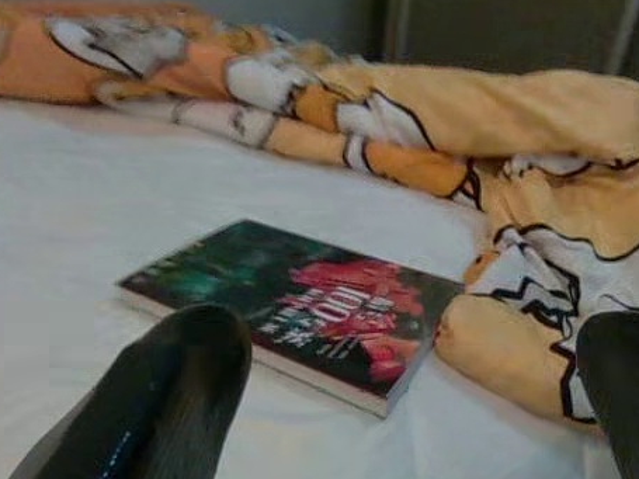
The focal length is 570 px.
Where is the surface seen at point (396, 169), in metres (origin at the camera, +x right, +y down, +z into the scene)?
(0.081, -0.072, 0.596)

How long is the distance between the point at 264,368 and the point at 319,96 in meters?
0.391

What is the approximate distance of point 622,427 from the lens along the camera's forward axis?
8.3 centimetres

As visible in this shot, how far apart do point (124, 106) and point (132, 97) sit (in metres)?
0.018

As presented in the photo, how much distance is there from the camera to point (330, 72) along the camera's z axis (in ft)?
2.290

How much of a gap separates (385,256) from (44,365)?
0.258 meters

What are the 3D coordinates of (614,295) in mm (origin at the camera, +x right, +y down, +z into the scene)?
(214, 40, 396)

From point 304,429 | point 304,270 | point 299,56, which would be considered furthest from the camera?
point 299,56

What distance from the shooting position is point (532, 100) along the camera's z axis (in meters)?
0.523

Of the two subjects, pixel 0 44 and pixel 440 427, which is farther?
pixel 0 44

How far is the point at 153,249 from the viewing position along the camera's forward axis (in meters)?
0.453

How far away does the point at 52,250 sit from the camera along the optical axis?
445 millimetres

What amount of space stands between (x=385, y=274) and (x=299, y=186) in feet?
0.627

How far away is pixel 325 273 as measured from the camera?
424 millimetres

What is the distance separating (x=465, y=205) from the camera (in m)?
0.565

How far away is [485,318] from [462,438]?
81mm

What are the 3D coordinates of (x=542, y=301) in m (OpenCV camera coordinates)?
(0.159, 0.044, 0.394)

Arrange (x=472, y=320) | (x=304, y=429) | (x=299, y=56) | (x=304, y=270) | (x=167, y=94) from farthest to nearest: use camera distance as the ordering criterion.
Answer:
1. (x=299, y=56)
2. (x=167, y=94)
3. (x=304, y=270)
4. (x=472, y=320)
5. (x=304, y=429)

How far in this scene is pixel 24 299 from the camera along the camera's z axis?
386 mm

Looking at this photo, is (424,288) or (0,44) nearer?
(424,288)

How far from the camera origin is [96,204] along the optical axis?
1.696 ft

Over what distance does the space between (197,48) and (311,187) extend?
24.2 cm

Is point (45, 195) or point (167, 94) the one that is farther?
point (167, 94)
